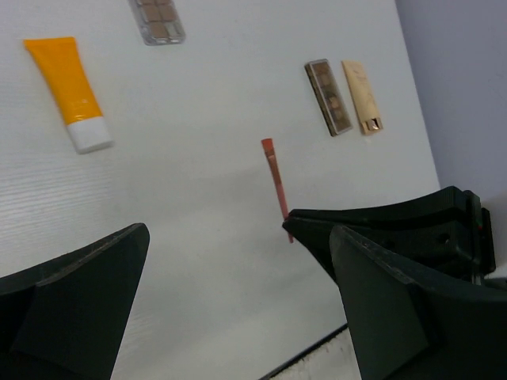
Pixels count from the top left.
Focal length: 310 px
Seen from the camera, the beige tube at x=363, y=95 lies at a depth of 55.2 centimeters.
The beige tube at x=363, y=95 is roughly 3.9 centimeters across.
